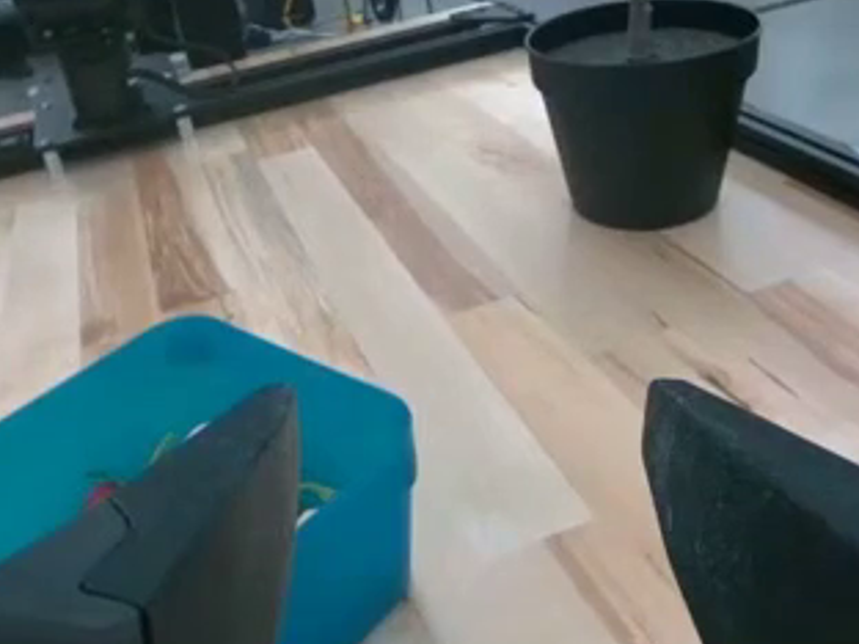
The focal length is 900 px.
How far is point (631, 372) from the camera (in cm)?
38.4
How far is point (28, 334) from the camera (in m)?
0.49
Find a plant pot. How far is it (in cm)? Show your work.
Position in the image: (645, 114)
Edges: (549, 115), (736, 115)
Apparent size = 736 - 549 = 187 px
Physical size ~ 9.7 cm
Distance = focal length * physical size / apparent size = 900 * 9.7 / 187 = 46.7 cm
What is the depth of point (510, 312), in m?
0.44
